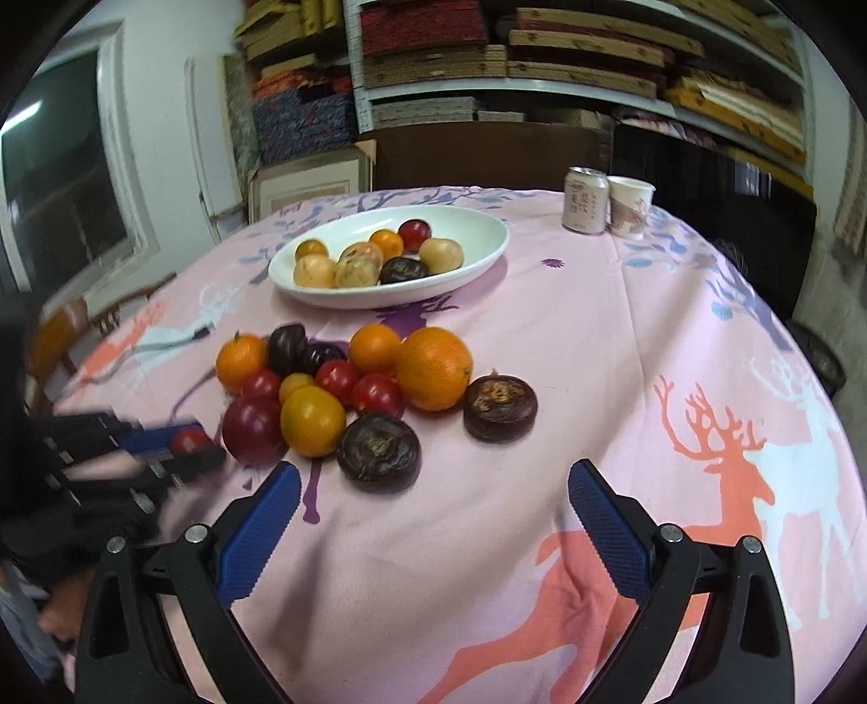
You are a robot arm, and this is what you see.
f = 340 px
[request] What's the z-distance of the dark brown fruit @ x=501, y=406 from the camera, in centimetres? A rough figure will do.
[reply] 17
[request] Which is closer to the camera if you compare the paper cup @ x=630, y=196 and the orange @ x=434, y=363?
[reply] orange
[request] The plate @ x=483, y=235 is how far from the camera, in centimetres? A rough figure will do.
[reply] 35
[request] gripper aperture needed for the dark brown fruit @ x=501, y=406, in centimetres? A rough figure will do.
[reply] 4
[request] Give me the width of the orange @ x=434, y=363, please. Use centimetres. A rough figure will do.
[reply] 4
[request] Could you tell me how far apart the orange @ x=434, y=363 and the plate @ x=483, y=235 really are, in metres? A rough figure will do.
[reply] 0.24
